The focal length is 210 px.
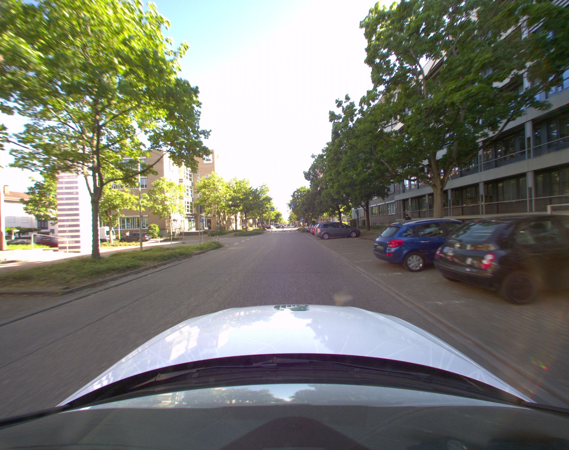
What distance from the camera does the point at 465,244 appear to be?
425 centimetres

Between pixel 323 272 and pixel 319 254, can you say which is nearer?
pixel 323 272

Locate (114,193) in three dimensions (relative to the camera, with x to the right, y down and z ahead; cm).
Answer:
(-1793, -305, 2188)

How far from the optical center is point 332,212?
4216cm

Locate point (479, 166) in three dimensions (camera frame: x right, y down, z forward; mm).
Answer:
(17220, -5100, 19163)

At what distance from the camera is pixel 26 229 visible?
40.3 meters

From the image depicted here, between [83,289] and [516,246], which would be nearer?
[516,246]

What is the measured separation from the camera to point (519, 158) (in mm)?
17004

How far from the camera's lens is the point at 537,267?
11.9 ft

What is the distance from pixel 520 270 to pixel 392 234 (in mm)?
2959

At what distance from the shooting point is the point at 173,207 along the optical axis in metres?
32.4

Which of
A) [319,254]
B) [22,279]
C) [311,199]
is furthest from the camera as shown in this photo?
[311,199]

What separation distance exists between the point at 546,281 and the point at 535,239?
0.81 m

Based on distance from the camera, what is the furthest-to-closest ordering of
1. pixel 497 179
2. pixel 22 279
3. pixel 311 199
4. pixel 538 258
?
pixel 311 199 > pixel 497 179 > pixel 22 279 > pixel 538 258

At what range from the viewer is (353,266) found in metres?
7.85

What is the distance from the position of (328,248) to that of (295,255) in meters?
3.34

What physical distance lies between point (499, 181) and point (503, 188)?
70cm

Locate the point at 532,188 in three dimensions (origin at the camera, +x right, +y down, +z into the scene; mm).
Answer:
(17235, -2445, 15052)

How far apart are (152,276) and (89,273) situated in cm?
183

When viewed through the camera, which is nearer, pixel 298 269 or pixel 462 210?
pixel 298 269

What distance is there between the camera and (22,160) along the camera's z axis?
8435 mm

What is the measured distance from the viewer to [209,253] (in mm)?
13795

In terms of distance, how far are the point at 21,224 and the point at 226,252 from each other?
204 ft
